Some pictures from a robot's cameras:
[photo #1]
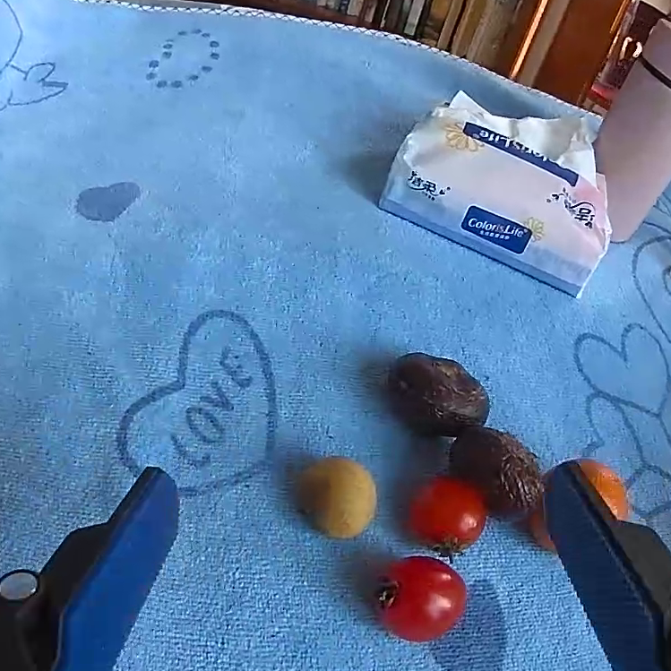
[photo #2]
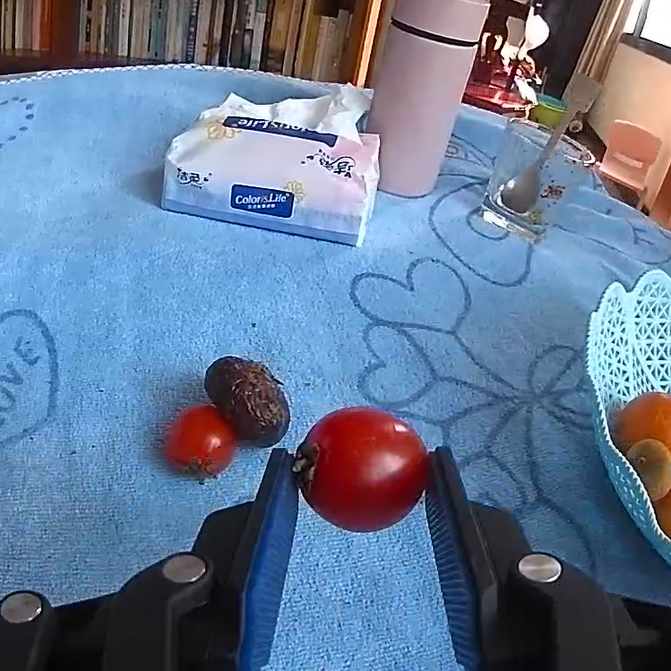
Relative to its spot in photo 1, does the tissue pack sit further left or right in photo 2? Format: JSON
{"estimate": "left"}

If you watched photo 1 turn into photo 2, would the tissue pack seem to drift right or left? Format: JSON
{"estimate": "left"}

